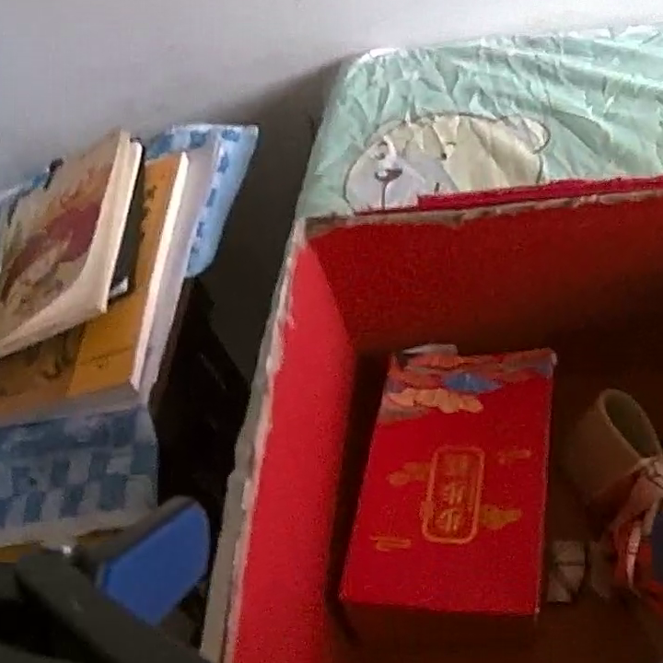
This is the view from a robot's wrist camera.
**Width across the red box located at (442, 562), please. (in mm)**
78 mm, roughly.

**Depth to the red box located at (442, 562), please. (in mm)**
262 mm from the camera.

